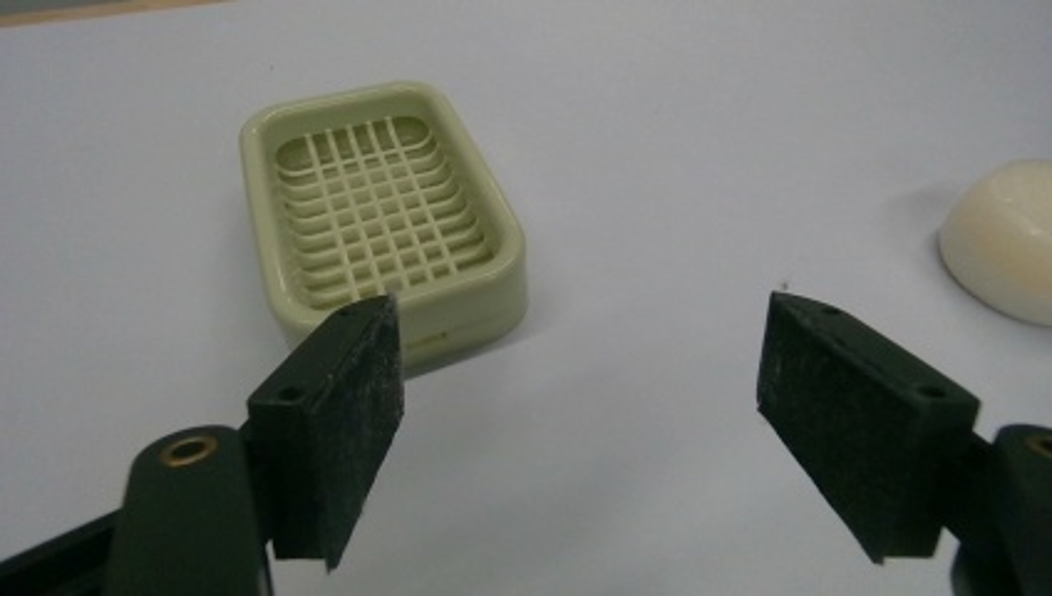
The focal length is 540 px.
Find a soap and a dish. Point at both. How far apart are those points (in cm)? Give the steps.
Soap: at (1006, 242), depth ≈ 19.6 cm
Dish: at (385, 202), depth ≈ 20.9 cm
Offset in the image plane ≈ 23.2 cm
Depth offset = 20.9 - 19.6 = 1.3 cm
Total distance = √(offset in the image plane² + depth offset²) = √(23.2² + 1.3²) = 23.2 cm
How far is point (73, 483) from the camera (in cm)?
15.9
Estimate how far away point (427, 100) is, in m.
0.232
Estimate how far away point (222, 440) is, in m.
0.066
